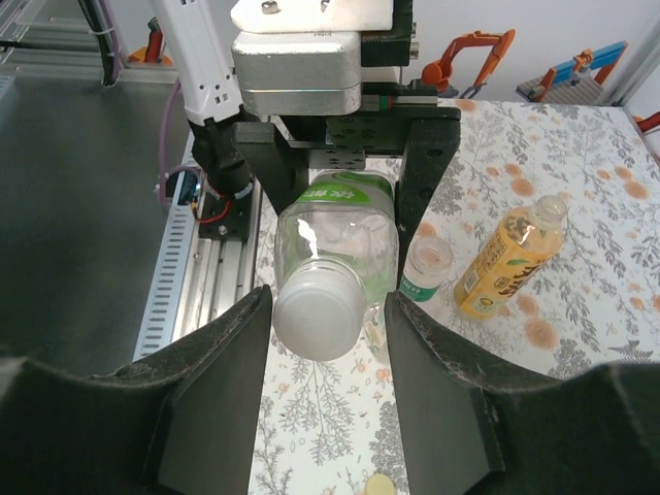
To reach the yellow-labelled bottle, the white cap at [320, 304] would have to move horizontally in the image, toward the right.
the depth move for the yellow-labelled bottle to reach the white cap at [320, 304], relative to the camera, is closer
